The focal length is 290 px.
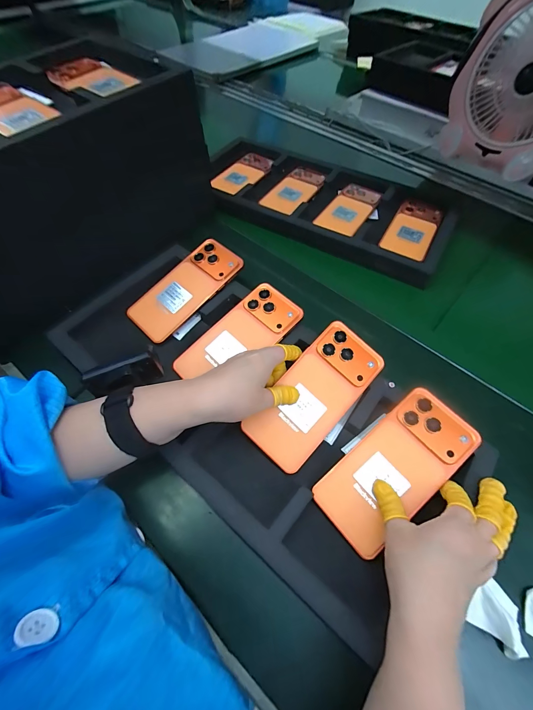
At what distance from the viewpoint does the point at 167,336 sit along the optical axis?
15.15 inches

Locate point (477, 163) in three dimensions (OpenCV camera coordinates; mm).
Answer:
(431, -394, 602)

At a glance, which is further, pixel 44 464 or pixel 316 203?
pixel 316 203

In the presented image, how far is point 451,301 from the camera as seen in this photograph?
439 mm

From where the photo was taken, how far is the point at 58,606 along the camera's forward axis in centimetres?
17.5

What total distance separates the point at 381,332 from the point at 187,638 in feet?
1.22

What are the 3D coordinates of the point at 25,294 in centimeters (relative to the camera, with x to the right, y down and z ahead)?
(-32.5, -8.2, 39.7)

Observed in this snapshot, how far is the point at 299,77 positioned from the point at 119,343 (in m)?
1.30

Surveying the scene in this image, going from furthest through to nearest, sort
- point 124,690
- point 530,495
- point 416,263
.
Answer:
point 416,263 > point 530,495 > point 124,690

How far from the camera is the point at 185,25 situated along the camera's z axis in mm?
1275

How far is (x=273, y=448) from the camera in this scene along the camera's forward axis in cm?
30.2

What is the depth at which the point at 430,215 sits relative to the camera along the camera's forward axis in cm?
53.0

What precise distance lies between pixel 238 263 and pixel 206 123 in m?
0.70

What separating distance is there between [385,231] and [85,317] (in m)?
0.49

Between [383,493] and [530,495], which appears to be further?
[530,495]

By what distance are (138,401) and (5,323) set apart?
28.0cm

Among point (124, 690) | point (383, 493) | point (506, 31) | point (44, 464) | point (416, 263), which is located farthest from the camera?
point (506, 31)

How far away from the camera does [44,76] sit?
14.86 inches

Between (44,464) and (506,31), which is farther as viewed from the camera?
(506,31)

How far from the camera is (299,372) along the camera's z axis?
0.32 m

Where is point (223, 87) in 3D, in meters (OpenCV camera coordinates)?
(-0.128, -0.801, 0.879)

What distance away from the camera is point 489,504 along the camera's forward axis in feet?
0.82

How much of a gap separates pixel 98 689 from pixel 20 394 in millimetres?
197
